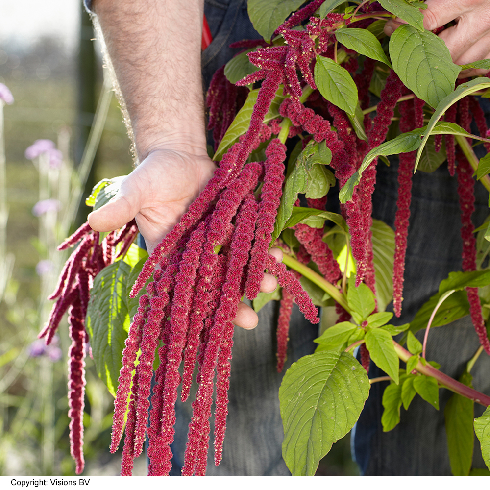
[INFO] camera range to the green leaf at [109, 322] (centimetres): 60.6
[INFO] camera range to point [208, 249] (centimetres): 51.0
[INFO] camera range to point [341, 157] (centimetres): 55.5
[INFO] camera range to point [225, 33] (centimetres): 77.6
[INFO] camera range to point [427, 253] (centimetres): 83.2
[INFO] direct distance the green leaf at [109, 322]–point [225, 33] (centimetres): 37.8
